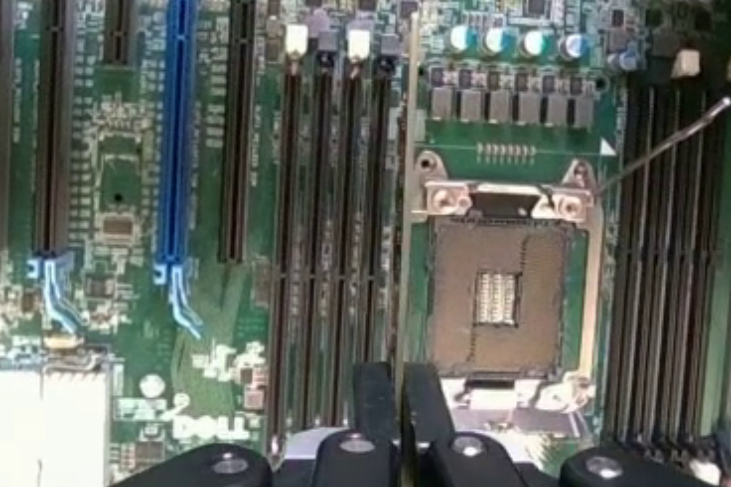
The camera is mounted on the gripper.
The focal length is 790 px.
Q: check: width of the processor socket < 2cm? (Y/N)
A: N.
